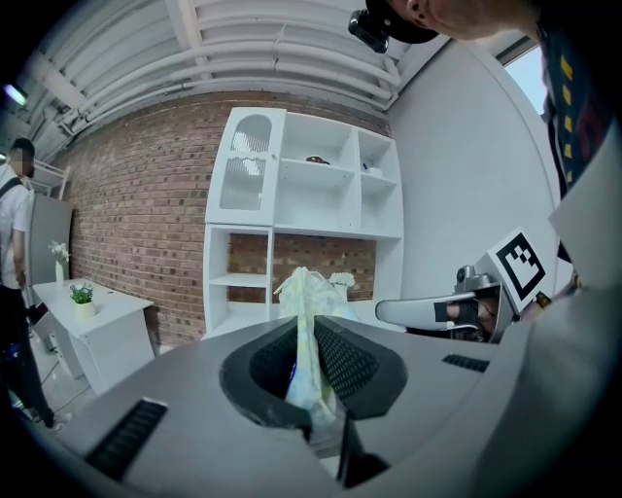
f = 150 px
<question>Can you tell how far the point at column 379, row 232 is from the camera?
A) 43.5 centimetres
B) 72.8 centimetres</question>
<answer>B</answer>
<question>Depth of the point at column 350, row 119 from the viewer?
A) 58.7 centimetres
B) 108.4 centimetres
C) 200.3 centimetres</question>
<answer>B</answer>
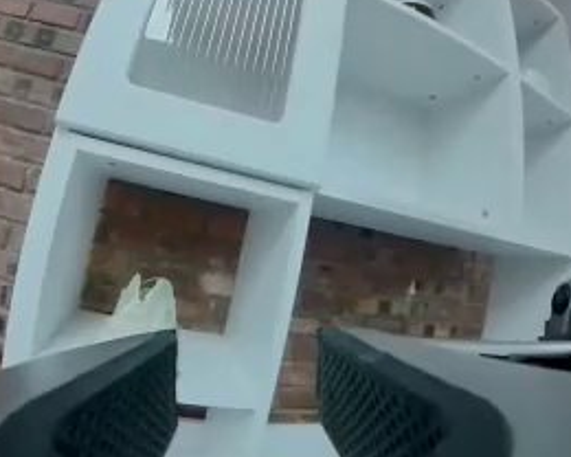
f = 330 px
<question>Can you tell how far the point at column 446, row 293 is from the camera?
A) 171.3 centimetres
B) 91.6 centimetres</question>
<answer>B</answer>
<question>Depth of the point at column 73, row 381 from the viewer?
A) 2.2 centimetres
B) 3.6 centimetres
C) 5.8 centimetres</question>
<answer>C</answer>
